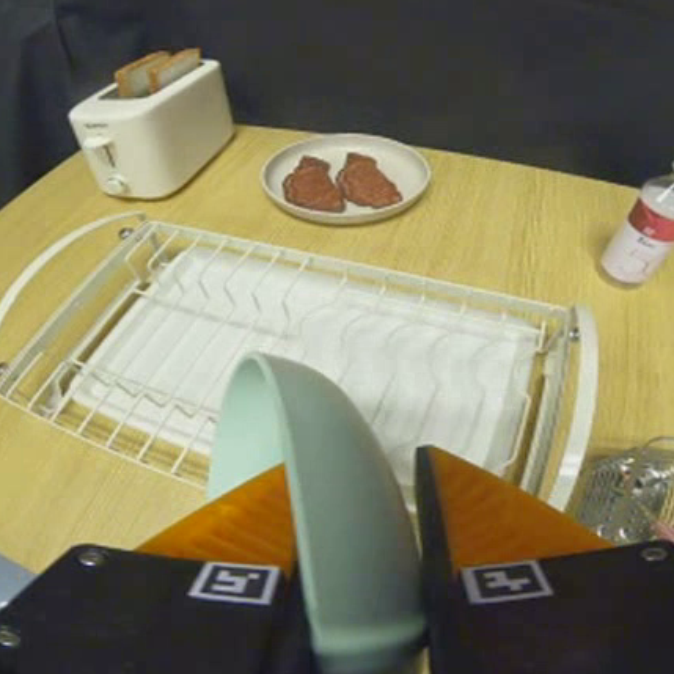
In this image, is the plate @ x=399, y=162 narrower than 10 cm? no
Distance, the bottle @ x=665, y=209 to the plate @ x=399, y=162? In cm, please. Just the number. 33.3
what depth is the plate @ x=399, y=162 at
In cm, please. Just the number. 63.0
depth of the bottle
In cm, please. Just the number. 40.7
